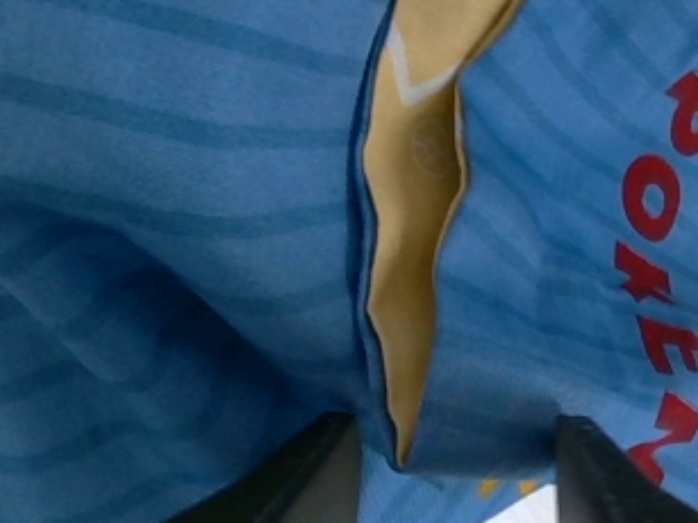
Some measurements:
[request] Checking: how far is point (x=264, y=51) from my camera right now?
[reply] 11.7 cm
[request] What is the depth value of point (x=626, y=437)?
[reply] 15.2 cm
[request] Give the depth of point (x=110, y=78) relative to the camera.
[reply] 11.1 cm
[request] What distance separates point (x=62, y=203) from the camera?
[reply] 11.5 cm
